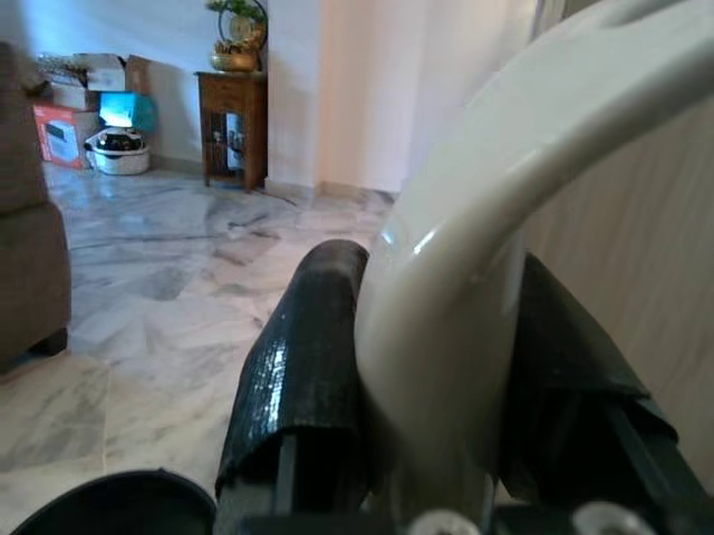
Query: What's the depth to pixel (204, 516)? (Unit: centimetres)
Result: Close to 63.5 centimetres.
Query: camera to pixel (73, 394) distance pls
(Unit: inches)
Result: Roughly 43.3 inches from the viewpoint.
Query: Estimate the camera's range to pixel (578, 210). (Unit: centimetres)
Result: The camera is 68.4 centimetres from pixel (578, 210).
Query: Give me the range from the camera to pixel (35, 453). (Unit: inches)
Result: 37.1 inches, roughly.
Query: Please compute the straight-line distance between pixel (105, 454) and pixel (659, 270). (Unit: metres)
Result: Around 1.094 metres, point to point.
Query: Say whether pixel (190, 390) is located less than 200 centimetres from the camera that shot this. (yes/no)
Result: yes
